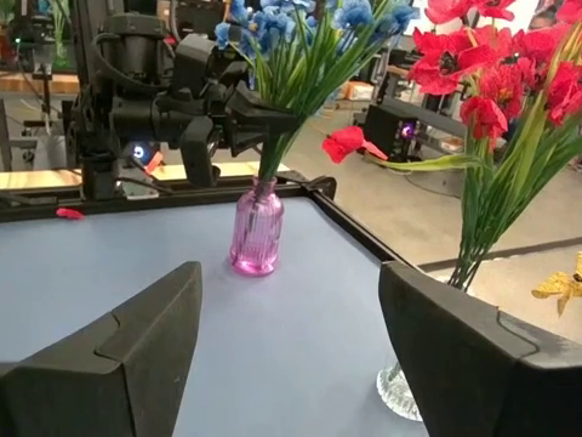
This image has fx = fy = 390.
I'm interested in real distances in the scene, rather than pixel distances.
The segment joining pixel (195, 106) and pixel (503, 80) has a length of 28 cm.
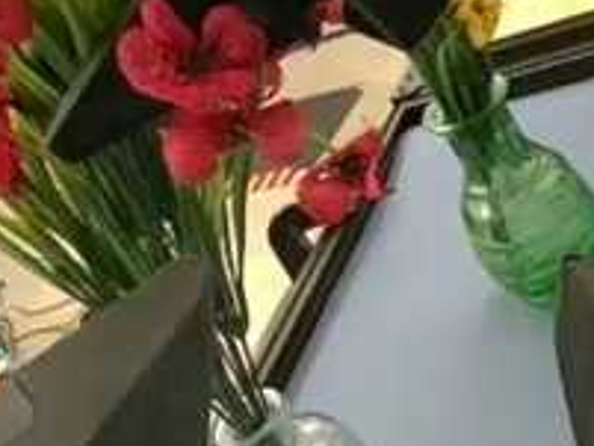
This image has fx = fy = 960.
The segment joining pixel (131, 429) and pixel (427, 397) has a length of 50 cm.
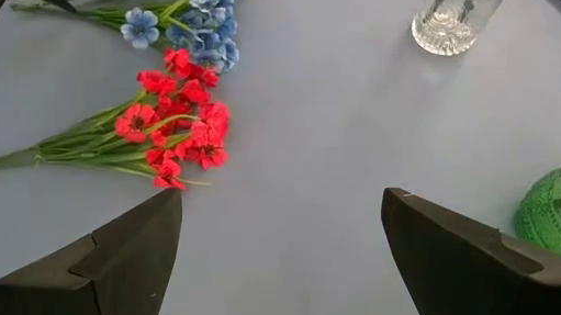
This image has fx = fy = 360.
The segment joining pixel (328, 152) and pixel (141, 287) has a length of 27 cm.
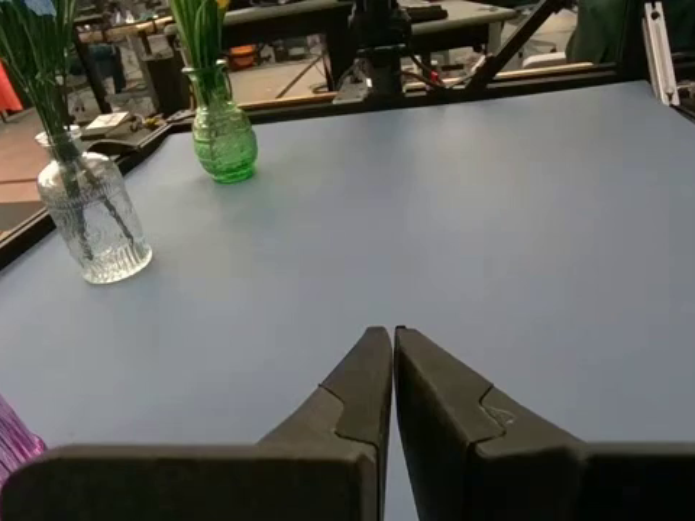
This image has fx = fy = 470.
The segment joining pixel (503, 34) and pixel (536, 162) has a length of 83 cm.
